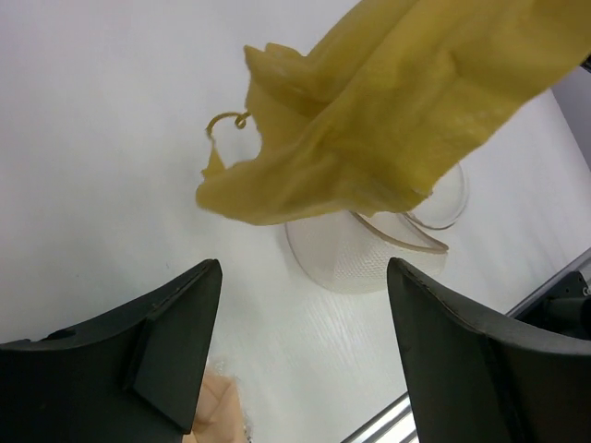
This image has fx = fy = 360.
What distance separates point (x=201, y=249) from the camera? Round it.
I'd say 41 cm.
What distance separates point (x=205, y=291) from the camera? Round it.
I'd say 13 cm.
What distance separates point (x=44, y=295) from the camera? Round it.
I'd say 35 cm.
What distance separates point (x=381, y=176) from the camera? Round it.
I'd say 13 cm.
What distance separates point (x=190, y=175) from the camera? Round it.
I'd say 42 cm.
